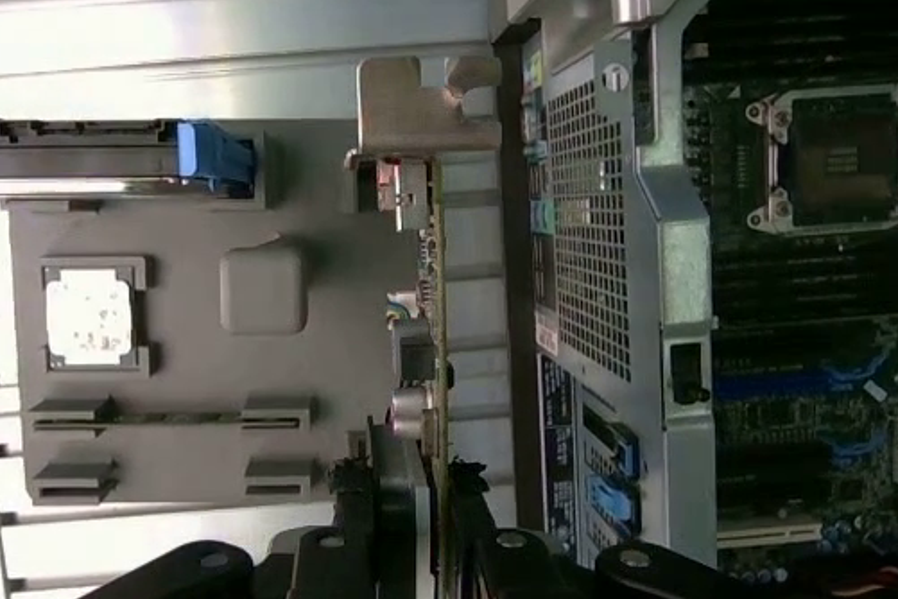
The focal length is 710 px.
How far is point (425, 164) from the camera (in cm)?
14.3
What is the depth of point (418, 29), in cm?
37.2
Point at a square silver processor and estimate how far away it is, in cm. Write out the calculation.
Pixel: (92, 291)
Endpoints: (95, 259), (95, 370)
Apparent size = 370 - 259 = 111 px
Physical size ≈ 5.8 cm
Distance from the camera = focal length × physical size / apparent size = 710 × 5.8 / 111 = 37.1 cm
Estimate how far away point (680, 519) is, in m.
0.228
